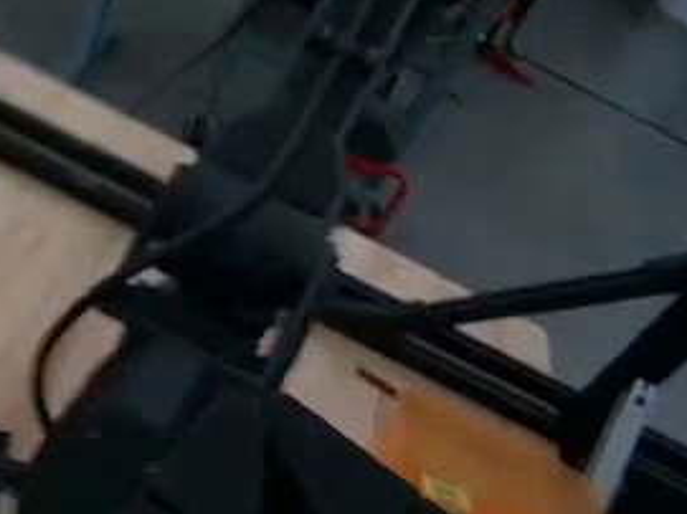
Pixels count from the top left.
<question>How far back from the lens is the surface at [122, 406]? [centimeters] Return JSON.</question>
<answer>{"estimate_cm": 28}</answer>
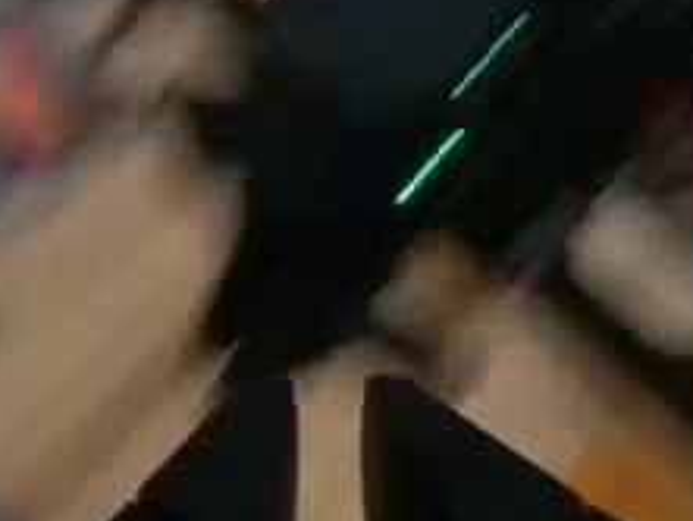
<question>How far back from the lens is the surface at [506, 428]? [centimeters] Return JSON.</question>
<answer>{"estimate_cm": 76}</answer>
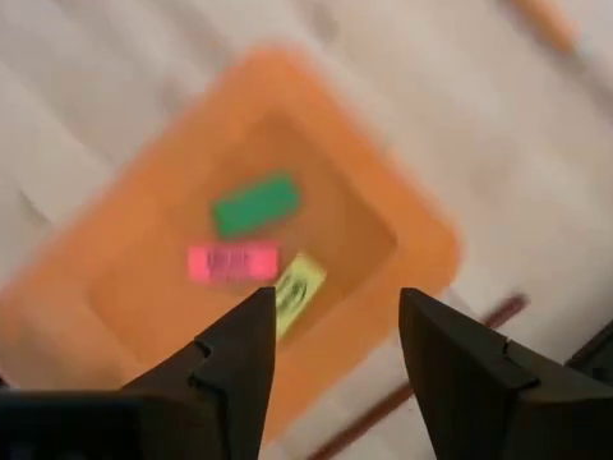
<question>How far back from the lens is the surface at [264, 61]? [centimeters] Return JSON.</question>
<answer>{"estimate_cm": 22}</answer>
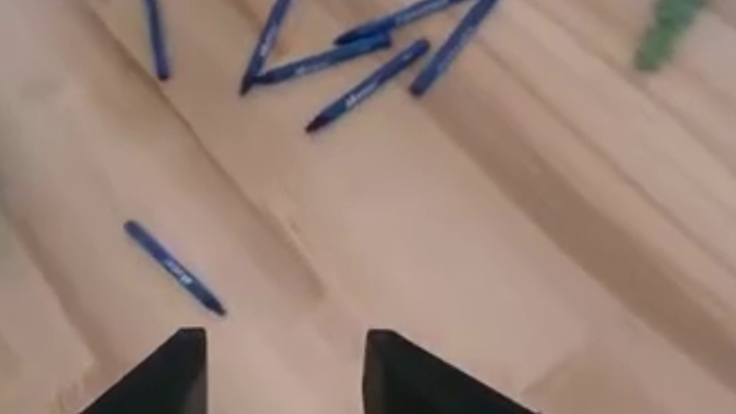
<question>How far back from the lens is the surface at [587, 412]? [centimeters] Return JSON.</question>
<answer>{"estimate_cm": 38}</answer>
